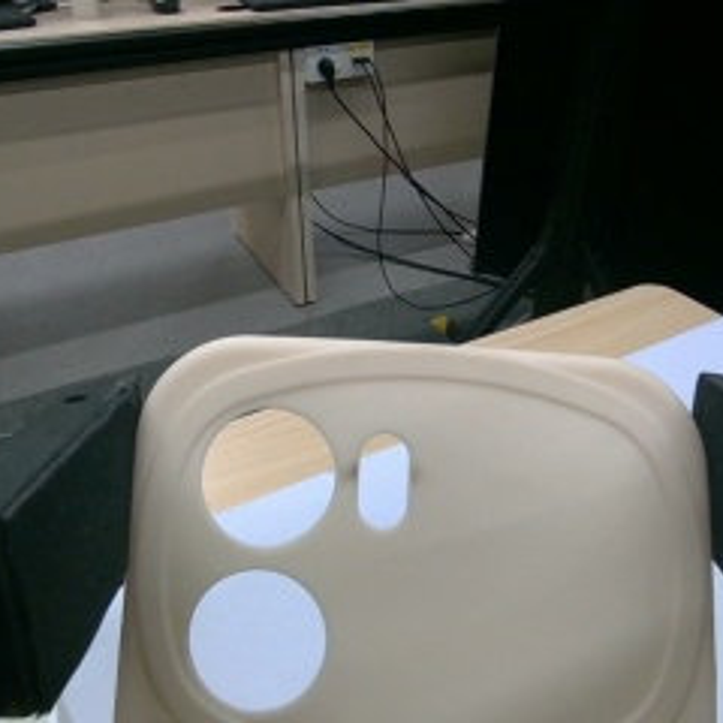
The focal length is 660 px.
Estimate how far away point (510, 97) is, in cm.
129.8
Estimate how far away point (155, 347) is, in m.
1.69
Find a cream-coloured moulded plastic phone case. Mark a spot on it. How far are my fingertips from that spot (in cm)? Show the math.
Where the fingertips would meet: pixel (416, 405), depth ≈ 11.4 cm
Cream-coloured moulded plastic phone case: pixel (519, 610), depth ≈ 8.6 cm
Ahead = object depth - fingertip depth = 8.6 - 11.4 = -2.8 cm
Right of the fingertips ≈ 1.1 cm
Down from the fingertips ≈ 2.5 cm
Total distance = √(ahead² + right² + down²) = √((-2.8)² + 1.1² + 2.5²) = 3.9 cm
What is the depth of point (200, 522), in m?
0.09
